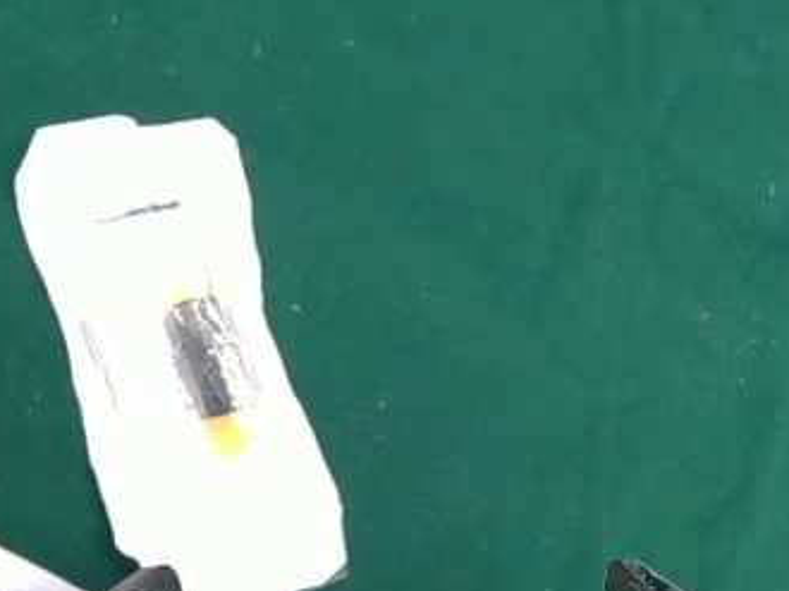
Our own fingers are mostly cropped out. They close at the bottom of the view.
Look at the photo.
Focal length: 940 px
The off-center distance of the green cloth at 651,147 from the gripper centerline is 76 mm to the right.
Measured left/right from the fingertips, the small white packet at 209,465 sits 44 mm to the left.
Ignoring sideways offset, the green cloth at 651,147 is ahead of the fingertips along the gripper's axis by 186 mm.
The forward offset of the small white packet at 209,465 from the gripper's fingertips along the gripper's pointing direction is 52 mm.
